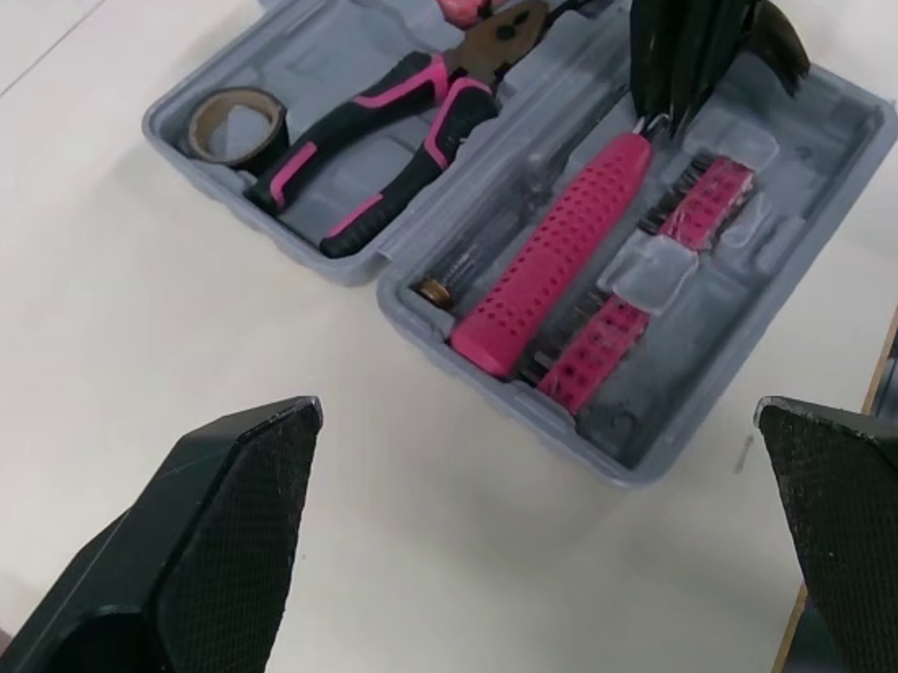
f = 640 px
Operator: Would you mind estimating how wide the pink dimpled-handle driver at [556, 248] is? Tell me briefly.
Robot: I'd estimate 0.023 m.
Operator: i need the depth for the brown tape roll at [230, 145]
Tell me briefly.
Robot: 0.266 m, roughly.
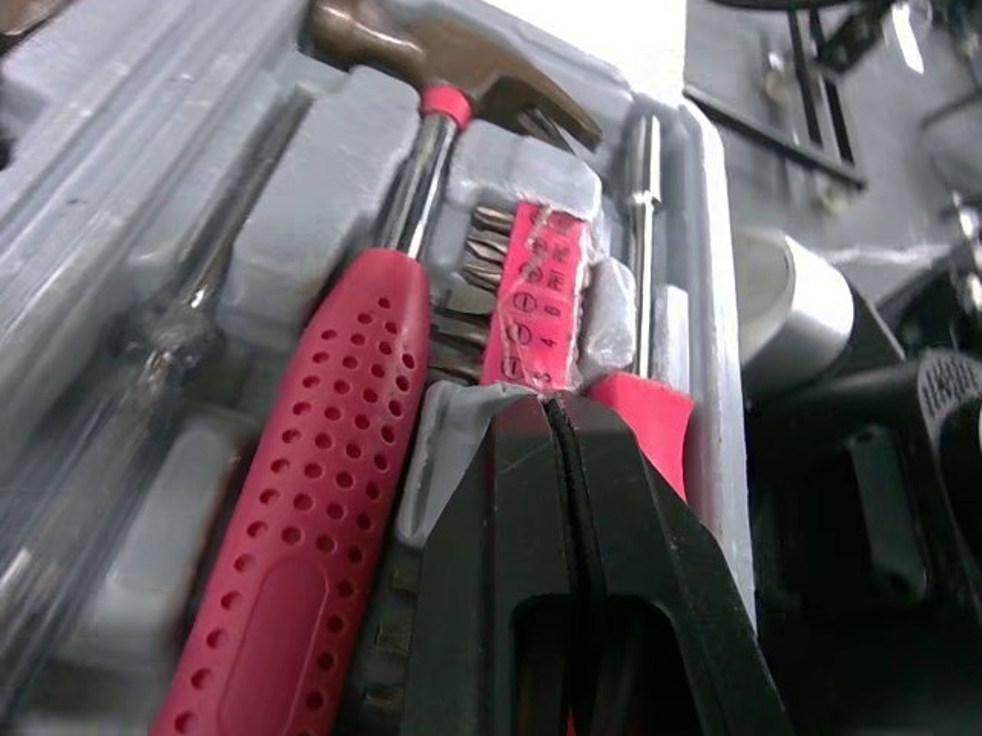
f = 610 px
Operator: Would you mind estimating how wide the pink bit strip at [537, 299] is? Tell me briefly.
Robot: I'd estimate 0.017 m.
Operator: i need the depth for the pink bit strip at [537, 299]
Tell me briefly.
Robot: 0.120 m, roughly.
